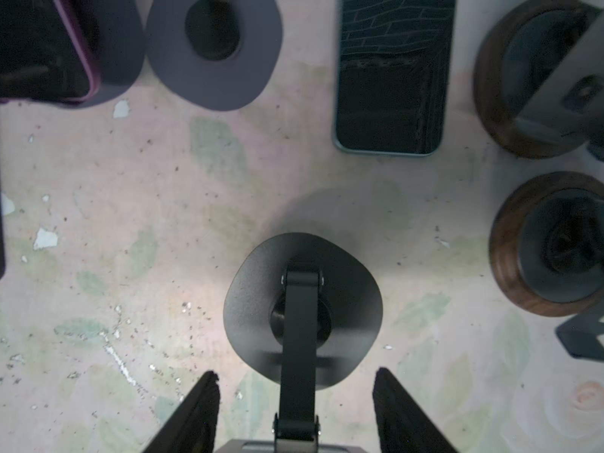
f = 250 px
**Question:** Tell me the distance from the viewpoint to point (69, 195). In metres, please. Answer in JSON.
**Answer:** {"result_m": 0.162}

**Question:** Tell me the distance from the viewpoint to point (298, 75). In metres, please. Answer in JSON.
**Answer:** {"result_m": 0.169}

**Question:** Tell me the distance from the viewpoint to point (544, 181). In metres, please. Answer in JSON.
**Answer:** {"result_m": 0.179}

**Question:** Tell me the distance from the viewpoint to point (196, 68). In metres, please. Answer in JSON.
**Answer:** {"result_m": 0.163}

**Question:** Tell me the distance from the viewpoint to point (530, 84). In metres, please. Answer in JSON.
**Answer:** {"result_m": 0.169}

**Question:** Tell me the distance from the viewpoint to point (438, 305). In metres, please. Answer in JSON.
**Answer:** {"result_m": 0.183}

